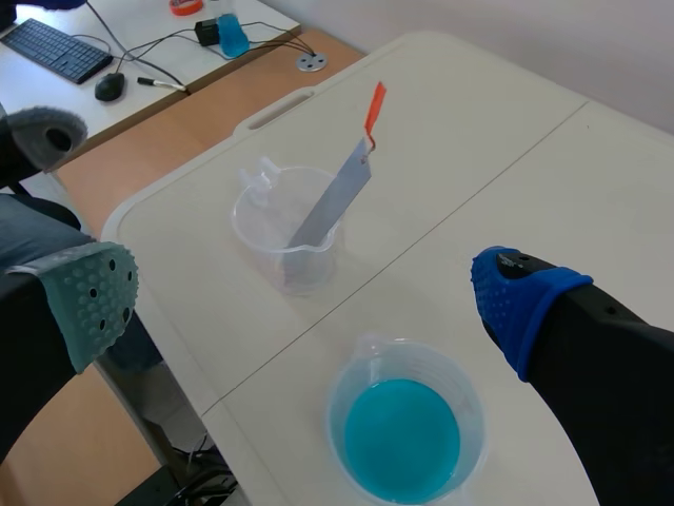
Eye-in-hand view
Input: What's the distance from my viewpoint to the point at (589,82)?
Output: The z-distance from the camera to the point at (589,82) is 24.0 in.
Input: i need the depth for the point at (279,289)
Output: The distance from the camera to the point at (279,289) is 14.9 in.
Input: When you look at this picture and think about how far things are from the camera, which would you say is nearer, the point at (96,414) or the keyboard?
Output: Between the point at (96,414) and the keyboard, the lens is nearest to the point at (96,414).
